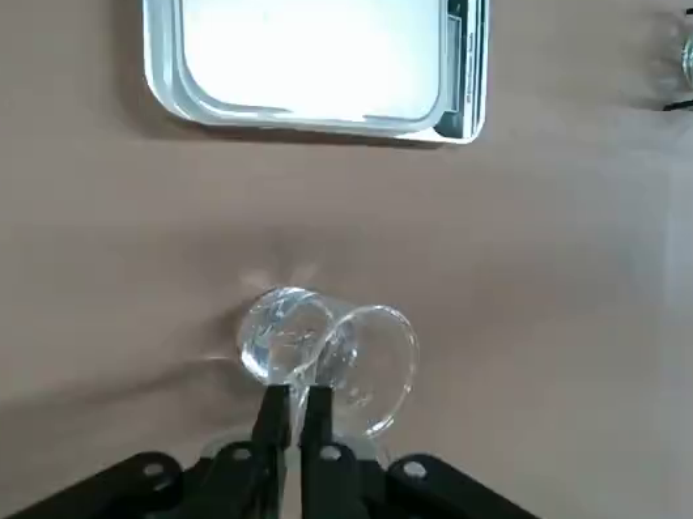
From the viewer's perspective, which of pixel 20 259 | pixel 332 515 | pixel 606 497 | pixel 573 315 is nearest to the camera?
pixel 332 515

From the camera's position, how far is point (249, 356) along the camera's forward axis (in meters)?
0.25

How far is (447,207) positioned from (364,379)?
0.14 meters

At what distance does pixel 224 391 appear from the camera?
0.824 feet

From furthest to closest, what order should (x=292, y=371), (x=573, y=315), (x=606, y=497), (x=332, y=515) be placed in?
1. (x=606, y=497)
2. (x=573, y=315)
3. (x=292, y=371)
4. (x=332, y=515)

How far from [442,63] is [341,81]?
0.222ft

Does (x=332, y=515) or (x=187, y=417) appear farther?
(x=187, y=417)

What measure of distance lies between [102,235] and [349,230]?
0.425ft

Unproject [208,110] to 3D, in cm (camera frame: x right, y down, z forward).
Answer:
(-5.5, -5.9, 19.8)

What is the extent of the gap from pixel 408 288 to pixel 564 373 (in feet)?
0.66

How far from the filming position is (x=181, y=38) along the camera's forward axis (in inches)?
7.39

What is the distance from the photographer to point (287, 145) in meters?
0.26

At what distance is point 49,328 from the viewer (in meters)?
0.20

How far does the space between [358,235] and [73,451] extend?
0.17 meters

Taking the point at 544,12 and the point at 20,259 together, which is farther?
the point at 544,12

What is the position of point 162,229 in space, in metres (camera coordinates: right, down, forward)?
(-0.083, -0.014, 0.225)

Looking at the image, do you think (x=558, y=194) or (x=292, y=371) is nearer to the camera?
(x=292, y=371)

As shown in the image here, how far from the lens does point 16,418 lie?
0.652 ft

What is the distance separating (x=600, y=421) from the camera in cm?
47.8

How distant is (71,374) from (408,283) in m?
0.19

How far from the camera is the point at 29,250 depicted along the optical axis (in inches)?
7.68

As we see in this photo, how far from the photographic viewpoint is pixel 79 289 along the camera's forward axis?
20.7 cm

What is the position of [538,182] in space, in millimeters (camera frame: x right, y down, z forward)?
(144, -58, 385)
